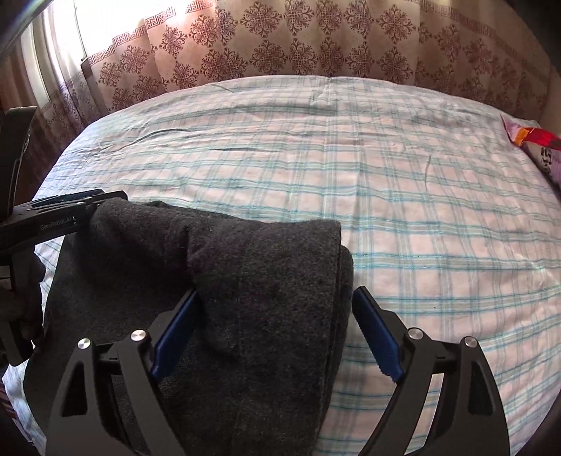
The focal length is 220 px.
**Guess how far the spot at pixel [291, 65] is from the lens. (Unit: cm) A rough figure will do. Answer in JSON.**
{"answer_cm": 55}

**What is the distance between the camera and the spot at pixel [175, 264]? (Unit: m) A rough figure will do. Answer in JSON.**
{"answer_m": 0.11}

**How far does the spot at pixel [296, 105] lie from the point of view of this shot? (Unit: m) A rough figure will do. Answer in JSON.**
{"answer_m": 0.30}

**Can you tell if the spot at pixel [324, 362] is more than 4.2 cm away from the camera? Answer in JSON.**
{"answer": true}

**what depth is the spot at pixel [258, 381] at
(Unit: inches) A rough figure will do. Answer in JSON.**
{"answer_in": 3}

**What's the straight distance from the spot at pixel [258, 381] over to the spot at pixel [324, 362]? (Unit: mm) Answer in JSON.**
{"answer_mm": 33}

